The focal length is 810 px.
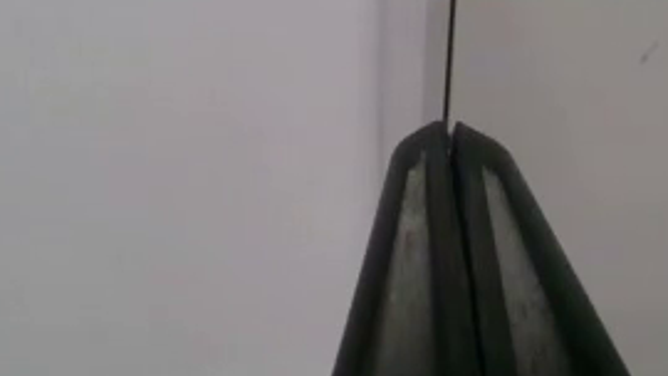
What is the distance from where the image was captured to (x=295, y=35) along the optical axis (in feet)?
1.757

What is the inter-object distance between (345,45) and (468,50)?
271mm

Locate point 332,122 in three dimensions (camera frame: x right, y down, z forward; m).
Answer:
(-0.001, -0.047, 0.579)

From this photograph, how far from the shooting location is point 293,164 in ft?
1.971

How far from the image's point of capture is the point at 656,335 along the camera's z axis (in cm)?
38.2

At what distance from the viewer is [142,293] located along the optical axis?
0.684 m

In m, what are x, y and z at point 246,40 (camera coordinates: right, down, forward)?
(-0.058, -0.097, 0.539)

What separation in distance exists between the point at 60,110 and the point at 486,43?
383mm

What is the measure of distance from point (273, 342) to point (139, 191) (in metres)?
0.199

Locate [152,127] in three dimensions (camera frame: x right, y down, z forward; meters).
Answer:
(-0.129, -0.043, 0.581)

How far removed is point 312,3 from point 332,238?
8.02 inches

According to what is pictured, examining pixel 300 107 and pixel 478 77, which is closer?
pixel 478 77

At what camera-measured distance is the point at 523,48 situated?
0.277 meters

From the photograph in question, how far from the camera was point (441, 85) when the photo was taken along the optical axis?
28.4 cm

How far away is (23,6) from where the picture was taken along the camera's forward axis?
20.65 inches

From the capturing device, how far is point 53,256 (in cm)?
65.5

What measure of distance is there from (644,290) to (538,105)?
124mm

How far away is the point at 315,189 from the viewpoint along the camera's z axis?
0.616 metres

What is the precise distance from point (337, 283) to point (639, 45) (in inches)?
17.04
